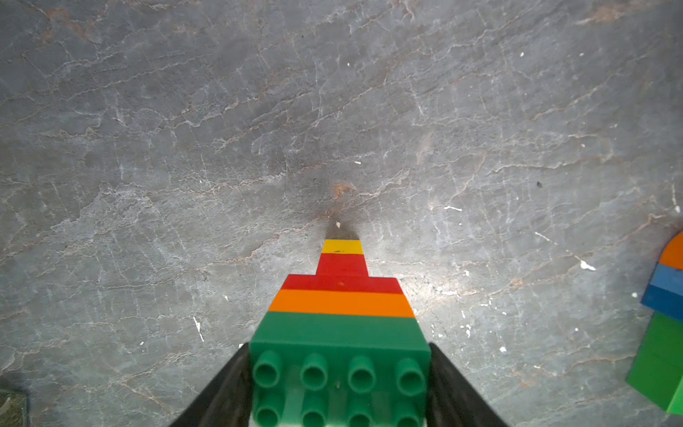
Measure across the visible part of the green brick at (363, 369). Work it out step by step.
True span ≈ 6.0 cm
Edges: (253, 369), (428, 369)
Span in pixels = 428 − 253 = 175 px
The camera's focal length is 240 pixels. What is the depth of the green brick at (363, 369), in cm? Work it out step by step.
Distance = focal length × true span ÷ span in pixels = 240 × 6.0 ÷ 175 = 8.2 cm
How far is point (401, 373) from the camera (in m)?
0.078
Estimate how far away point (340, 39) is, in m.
0.186
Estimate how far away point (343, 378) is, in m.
0.084
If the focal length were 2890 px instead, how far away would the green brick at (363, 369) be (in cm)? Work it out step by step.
Distance = focal length × true span ÷ span in pixels = 2890 × 6.0 ÷ 175 = 99.1 cm
